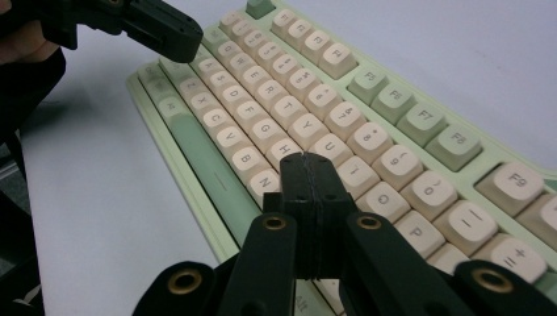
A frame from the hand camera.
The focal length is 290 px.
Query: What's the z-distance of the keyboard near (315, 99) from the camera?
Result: 16.8cm.
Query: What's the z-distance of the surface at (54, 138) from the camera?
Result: 22.8cm.
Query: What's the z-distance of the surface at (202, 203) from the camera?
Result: 14.8cm.
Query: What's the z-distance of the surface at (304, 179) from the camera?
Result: 8.8cm.
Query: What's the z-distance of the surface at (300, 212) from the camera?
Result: 7.5cm.
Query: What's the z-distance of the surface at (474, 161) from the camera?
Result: 13.6cm.
